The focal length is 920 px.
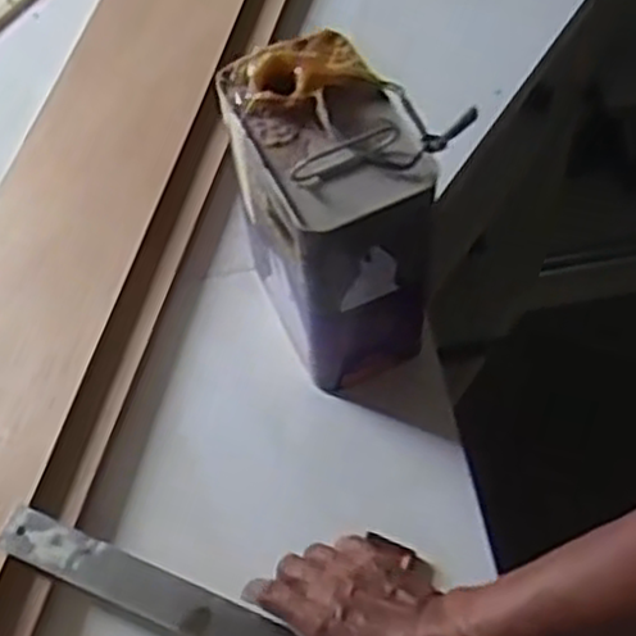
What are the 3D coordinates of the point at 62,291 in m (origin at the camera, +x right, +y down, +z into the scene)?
(-0.249, -0.026, 0.890)

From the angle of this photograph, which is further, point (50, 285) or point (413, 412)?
point (50, 285)

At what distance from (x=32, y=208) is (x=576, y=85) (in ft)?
2.377

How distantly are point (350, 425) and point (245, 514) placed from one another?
0.114 meters

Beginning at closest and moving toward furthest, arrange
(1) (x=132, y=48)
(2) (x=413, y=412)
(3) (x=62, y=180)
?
(2) (x=413, y=412), (3) (x=62, y=180), (1) (x=132, y=48)

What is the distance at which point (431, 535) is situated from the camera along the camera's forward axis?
738 millimetres

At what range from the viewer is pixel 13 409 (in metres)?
0.793

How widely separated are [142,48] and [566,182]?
76.9cm

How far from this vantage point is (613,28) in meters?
1.165

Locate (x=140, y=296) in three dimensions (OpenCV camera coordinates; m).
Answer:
(-0.163, -0.020, 0.842)

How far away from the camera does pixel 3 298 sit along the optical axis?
874mm

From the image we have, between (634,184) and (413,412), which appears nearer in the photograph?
(413,412)

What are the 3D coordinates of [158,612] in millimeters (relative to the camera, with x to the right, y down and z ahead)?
(-120, 220, 697)

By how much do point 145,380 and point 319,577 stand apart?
0.867 feet

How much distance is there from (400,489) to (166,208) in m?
0.339

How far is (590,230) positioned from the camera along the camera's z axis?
1.644 metres

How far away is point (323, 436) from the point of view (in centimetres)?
77.9

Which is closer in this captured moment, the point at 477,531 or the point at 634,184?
the point at 477,531

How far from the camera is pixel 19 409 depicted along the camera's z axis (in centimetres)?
79.2

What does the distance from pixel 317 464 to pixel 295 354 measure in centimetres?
10.1

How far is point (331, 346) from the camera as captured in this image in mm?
743

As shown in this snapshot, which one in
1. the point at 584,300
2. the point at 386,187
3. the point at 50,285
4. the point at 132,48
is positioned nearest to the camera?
the point at 386,187

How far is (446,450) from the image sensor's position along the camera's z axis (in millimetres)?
775
